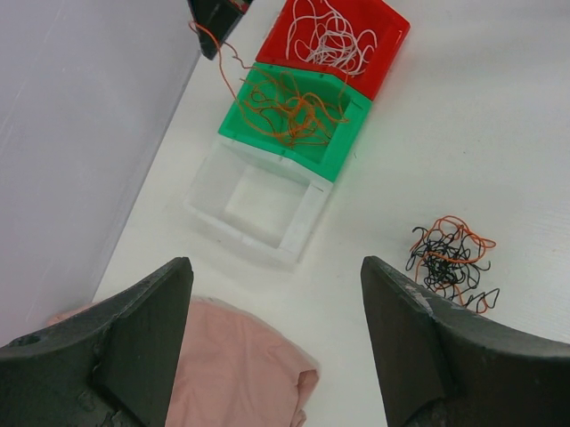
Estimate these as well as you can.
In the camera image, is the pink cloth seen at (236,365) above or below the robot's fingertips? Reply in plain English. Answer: The pink cloth seen at (236,365) appears below the robot's fingertips in the camera image.
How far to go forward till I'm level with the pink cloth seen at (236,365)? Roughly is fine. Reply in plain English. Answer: 89 millimetres.
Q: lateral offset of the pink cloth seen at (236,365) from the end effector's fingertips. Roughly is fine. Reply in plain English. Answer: Maybe 56 millimetres to the left.
